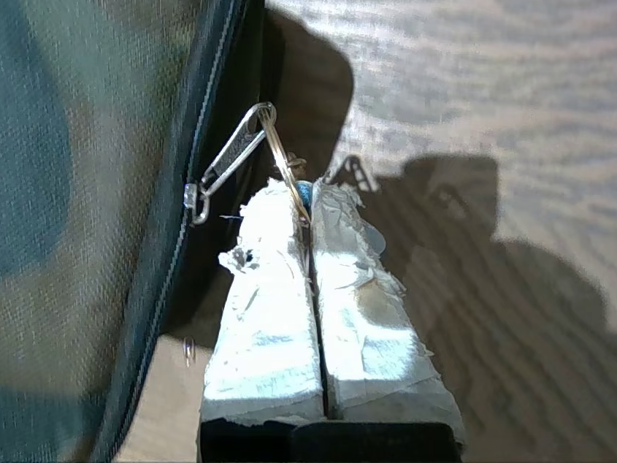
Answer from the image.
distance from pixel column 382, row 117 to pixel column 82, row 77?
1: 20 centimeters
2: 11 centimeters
1

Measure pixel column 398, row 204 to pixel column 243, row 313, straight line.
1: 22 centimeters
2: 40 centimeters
1

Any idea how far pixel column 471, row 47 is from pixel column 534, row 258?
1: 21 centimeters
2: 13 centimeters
2

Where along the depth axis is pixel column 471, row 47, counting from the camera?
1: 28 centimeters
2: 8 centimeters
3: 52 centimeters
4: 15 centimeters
1

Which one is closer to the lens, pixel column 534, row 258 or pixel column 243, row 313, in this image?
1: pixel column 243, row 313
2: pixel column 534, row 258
1

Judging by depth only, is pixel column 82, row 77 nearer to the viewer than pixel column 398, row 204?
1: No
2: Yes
2

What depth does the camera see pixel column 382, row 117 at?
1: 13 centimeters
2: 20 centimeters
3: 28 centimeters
3

